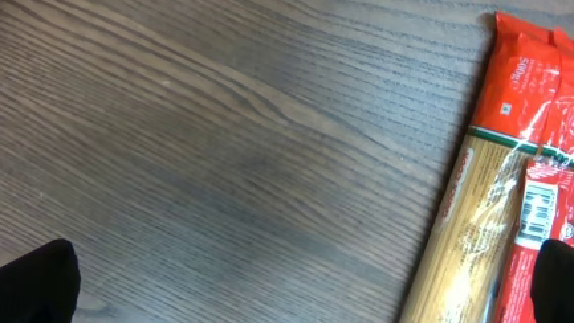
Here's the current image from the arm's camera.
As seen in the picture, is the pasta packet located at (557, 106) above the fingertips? Yes
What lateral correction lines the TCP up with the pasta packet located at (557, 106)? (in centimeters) 13.0 centimeters right
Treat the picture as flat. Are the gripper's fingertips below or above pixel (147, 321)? Above
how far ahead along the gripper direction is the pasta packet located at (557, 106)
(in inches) About 4.9 inches
